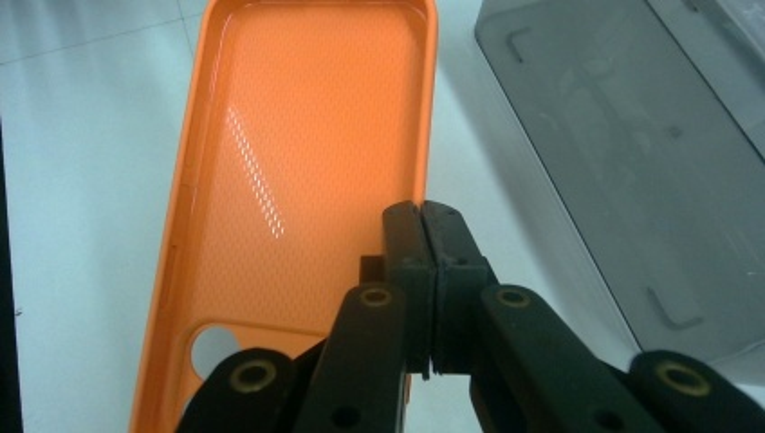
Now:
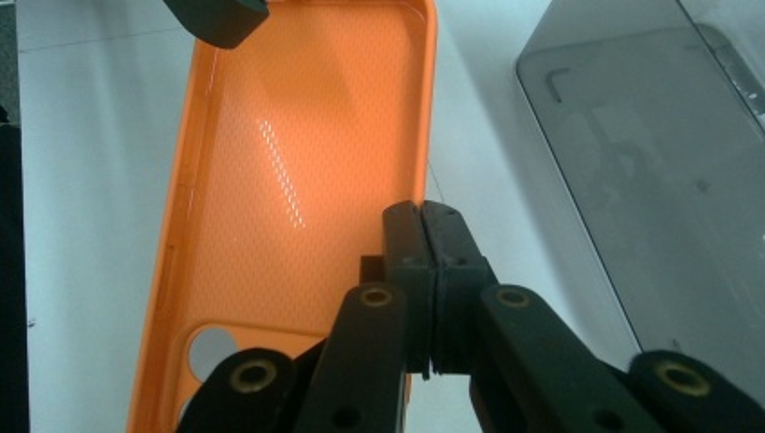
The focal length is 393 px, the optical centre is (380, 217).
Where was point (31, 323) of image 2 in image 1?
[18, 312]
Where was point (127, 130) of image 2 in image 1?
[97, 130]
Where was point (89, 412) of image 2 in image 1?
[72, 393]
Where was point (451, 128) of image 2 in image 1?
hidden
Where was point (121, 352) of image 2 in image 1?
[100, 336]
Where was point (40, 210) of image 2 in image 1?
[20, 210]
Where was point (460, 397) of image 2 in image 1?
hidden
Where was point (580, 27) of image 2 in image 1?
out of view
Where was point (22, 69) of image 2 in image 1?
out of view
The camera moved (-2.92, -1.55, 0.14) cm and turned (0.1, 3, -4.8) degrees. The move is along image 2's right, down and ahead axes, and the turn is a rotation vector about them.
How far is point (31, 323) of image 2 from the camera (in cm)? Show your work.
Match in image 1: (18, 312)
Lens distortion: small
Without the rotation = (18, 312) rotated by (-0.1, -3, 4.8) degrees = (-29, 285)
Shift in x = -29 - 31 = -60 px
Pixels from centre = -29 - 380 = -409 px
Depth = (focal length * move right - pixels from centre * move ahead) / shift = (393 * (-2.92) - (-409) * 0.14) / (-60) = (-1147.56 - (-57.26)) / (-60) = -1090.3 / (-60) = 18.2 cm
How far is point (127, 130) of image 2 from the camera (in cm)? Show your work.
Match in image 1: (97, 130)
Lens distortion: small
Without the rotation = (97, 130) rotated by (-0.1, -3, 4.8) degrees = (73, 102)
Shift in x = 73 - 127 = -54 px
Pixels from centre = 73 - 380 = -307 px
Depth = (focal length * move right - pixels from centre * move ahead) / shift = (393 * (-2.92) - (-307) * 0.14) / (-54) = (-1147.56 - (-42.98)) / (-54) = -1104.58 / (-54) = 20.5 cm
